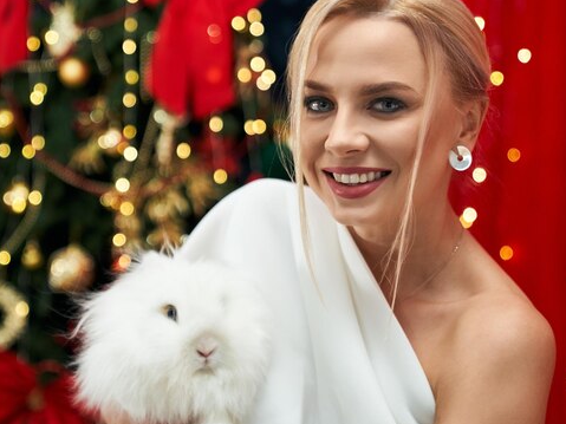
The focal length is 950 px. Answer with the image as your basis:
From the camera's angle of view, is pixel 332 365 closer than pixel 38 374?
Yes

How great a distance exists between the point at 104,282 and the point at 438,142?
1594 millimetres

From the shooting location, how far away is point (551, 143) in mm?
1817

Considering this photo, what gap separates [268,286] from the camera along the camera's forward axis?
4.60 feet

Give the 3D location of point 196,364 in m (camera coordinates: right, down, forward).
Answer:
(-0.10, 0.18, 1.14)

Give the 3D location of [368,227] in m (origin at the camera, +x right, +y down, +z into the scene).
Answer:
(0.12, 0.02, 1.37)

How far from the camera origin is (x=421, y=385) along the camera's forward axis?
1.39m

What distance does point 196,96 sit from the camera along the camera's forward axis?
8.32 feet

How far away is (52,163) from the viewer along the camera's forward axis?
2.60 meters

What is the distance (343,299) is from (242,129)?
1.42 meters

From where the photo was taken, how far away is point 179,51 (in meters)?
2.47

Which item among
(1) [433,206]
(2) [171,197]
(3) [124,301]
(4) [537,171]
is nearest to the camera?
(3) [124,301]

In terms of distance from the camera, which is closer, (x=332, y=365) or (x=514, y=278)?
(x=332, y=365)

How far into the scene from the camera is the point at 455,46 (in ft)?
4.33

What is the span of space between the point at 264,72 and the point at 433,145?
138 cm

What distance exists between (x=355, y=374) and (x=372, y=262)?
0.73ft

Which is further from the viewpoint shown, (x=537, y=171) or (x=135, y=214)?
(x=135, y=214)

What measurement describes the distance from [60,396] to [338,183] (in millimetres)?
1522

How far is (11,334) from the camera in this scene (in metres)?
2.61

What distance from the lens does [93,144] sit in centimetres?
257

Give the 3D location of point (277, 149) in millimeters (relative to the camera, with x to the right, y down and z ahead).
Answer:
(-16, -168, 2549)

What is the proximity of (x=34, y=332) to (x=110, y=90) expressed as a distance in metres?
0.71

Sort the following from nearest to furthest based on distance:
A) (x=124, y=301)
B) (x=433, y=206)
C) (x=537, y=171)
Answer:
(x=124, y=301) → (x=433, y=206) → (x=537, y=171)
